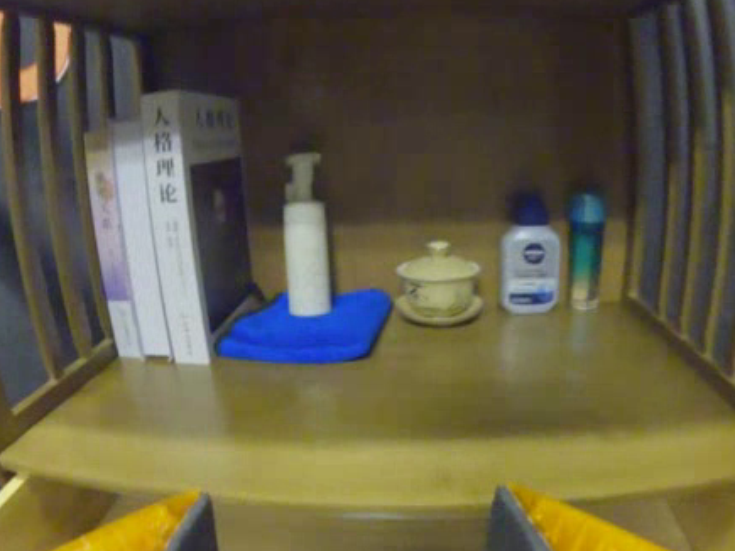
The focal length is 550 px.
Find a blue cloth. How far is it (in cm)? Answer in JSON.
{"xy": [271, 337], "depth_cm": 48.1}
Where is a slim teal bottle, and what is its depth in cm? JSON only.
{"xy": [587, 210], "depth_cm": 52.5}
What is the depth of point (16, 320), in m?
1.055
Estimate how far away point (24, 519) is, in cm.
29.4
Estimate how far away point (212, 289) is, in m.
0.485
